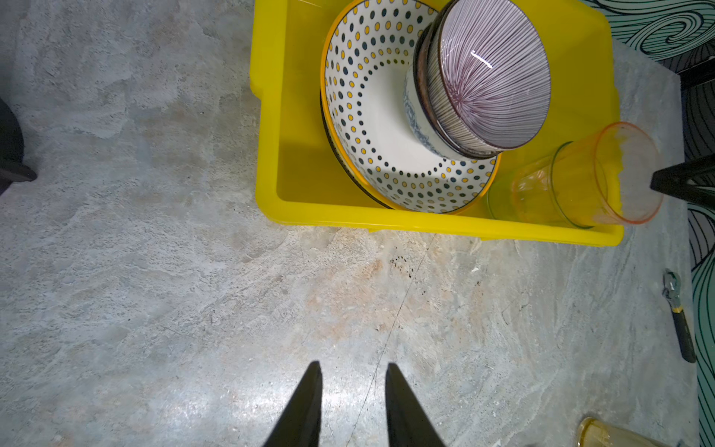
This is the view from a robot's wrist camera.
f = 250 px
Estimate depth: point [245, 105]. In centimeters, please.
24.5 centimeters
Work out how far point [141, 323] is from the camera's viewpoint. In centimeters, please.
20.6 centimeters
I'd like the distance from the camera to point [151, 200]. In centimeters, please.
21.4 centimeters
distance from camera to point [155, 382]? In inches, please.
8.1 inches
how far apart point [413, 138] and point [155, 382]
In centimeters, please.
31.0 centimeters
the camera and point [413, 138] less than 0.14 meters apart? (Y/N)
N
